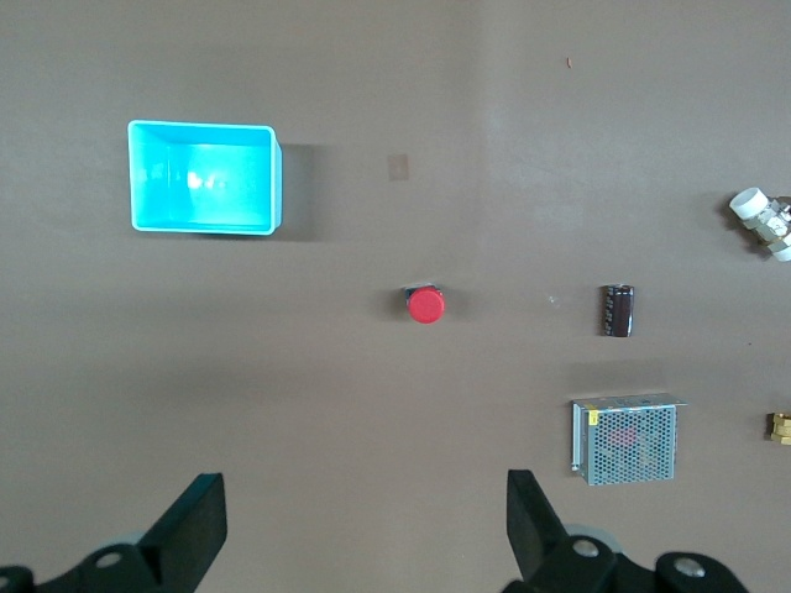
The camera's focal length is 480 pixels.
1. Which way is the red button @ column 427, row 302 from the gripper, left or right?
right
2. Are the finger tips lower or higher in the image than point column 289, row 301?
lower
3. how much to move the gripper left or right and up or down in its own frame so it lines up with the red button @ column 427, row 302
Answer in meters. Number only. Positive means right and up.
0.04, 0.03
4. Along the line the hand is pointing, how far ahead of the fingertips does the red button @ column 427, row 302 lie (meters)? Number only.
0.35
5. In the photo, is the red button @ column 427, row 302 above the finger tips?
yes
